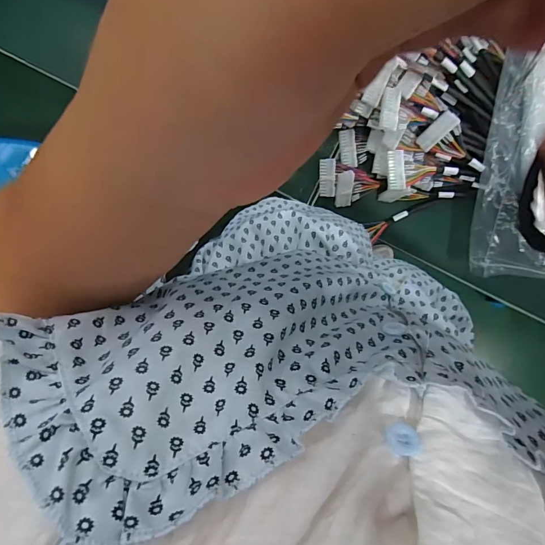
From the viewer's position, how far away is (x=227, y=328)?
170 millimetres

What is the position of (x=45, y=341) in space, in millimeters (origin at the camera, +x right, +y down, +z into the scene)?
(-93, 28, 162)

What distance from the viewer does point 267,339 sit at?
16.7cm

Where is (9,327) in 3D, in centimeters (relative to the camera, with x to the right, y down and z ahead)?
(-10.2, 2.1, 15.3)

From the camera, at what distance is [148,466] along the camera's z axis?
0.424ft

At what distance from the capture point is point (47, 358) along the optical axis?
15.5 cm

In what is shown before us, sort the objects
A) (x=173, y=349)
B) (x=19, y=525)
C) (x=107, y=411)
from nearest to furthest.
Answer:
(x=19, y=525)
(x=107, y=411)
(x=173, y=349)

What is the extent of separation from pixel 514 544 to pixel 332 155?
500 mm

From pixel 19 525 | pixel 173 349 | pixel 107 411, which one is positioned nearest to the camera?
pixel 19 525

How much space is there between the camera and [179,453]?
135mm

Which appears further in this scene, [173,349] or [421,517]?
[173,349]

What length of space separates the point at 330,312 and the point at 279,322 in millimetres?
50

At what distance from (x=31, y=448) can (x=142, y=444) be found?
0.032 metres

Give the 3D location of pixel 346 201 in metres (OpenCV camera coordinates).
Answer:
(0.104, -0.100, 0.555)

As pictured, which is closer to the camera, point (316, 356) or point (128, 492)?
point (128, 492)

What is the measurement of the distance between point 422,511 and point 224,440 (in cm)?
7.0

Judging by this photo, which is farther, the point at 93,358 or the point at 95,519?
the point at 93,358

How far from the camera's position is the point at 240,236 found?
0.357 meters

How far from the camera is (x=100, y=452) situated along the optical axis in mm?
126

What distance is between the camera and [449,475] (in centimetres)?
14.4

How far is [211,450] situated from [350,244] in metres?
0.250

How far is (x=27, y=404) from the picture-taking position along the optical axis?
0.138 meters

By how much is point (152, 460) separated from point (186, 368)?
0.114 feet
